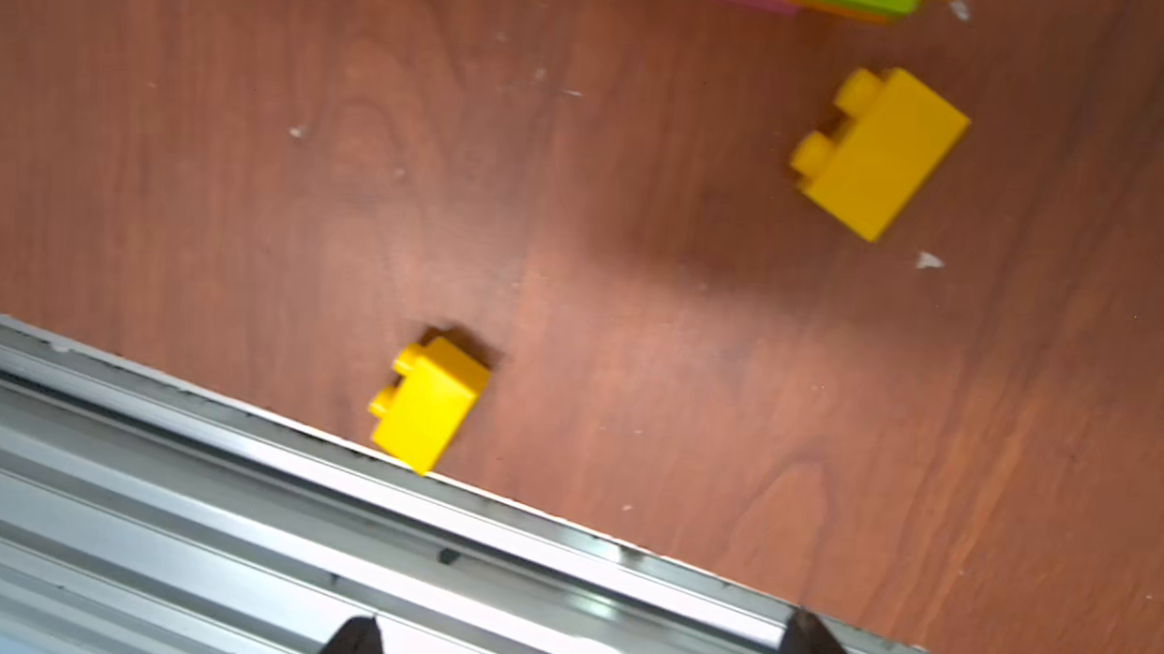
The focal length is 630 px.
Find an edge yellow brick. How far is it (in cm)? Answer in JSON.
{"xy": [430, 405], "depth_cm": 17.9}
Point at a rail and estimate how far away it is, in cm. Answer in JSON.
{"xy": [204, 522], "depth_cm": 21.5}
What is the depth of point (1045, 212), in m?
0.156
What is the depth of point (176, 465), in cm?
22.0
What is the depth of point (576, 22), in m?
0.161
